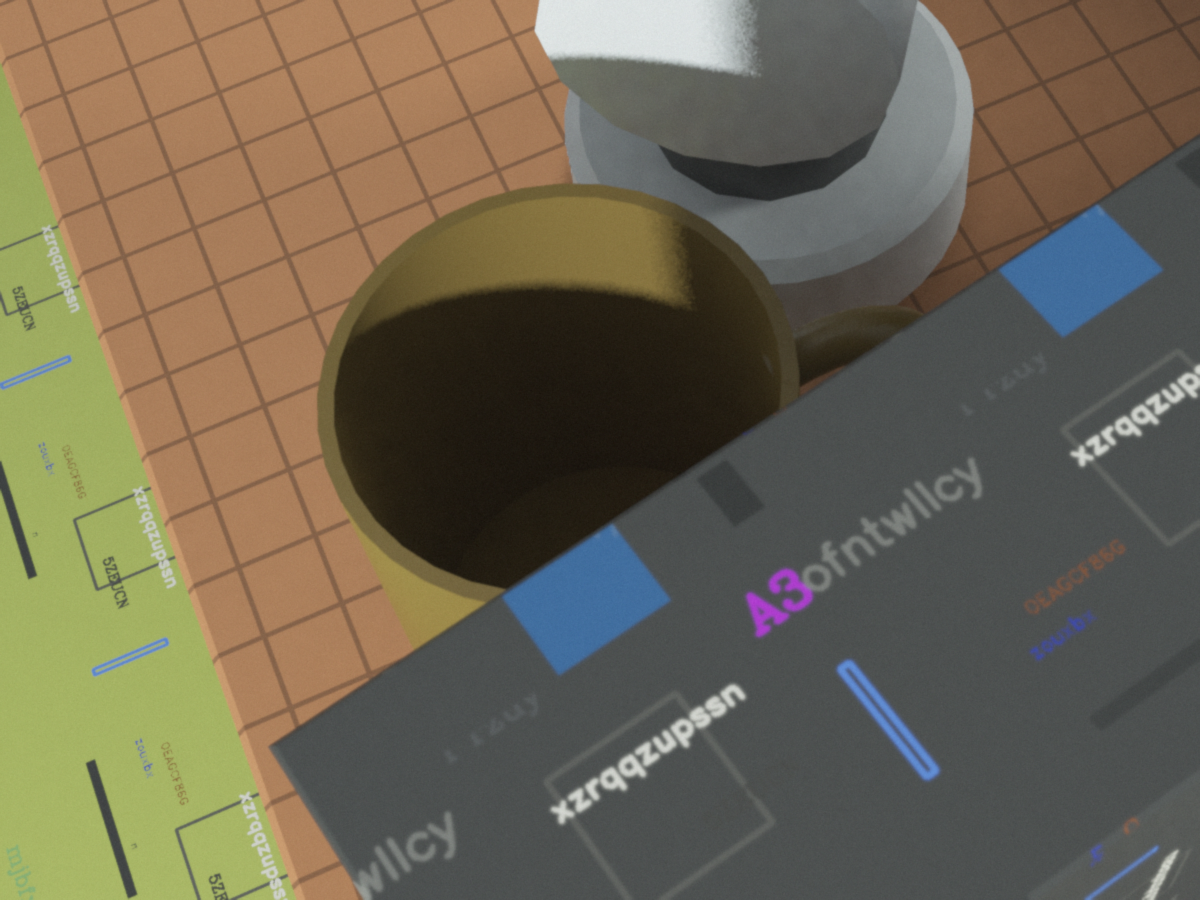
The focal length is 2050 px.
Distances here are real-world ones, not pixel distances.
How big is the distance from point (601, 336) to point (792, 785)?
0.213 metres

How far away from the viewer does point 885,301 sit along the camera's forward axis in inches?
18.95

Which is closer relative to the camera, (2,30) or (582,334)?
(582,334)

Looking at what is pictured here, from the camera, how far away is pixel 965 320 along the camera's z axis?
241 mm

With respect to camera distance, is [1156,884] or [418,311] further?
[418,311]

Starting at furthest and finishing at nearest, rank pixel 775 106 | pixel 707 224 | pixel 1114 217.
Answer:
pixel 775 106 → pixel 707 224 → pixel 1114 217

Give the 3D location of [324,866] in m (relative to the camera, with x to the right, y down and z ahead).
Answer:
(-0.059, 0.090, 0.442)

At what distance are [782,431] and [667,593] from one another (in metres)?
0.024

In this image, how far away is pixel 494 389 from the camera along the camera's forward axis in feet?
1.409

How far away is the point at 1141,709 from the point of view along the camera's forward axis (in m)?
0.217

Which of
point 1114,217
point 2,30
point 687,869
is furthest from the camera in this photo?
point 2,30

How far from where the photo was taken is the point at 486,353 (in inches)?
16.41

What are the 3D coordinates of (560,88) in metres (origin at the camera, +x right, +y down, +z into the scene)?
(-0.010, -0.093, 0.531)

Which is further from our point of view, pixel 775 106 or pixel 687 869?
pixel 775 106

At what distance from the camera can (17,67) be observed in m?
0.553

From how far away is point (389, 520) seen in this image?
407 mm

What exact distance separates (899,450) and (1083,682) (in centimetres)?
3.4

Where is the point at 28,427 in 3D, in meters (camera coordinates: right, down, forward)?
(-0.384, -0.015, 1.380)

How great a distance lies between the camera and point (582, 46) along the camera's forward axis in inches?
16.18

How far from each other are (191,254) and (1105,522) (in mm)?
337

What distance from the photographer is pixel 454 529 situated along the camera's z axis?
45.6 cm

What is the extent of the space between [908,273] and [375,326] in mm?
152

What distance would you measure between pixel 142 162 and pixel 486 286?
173mm
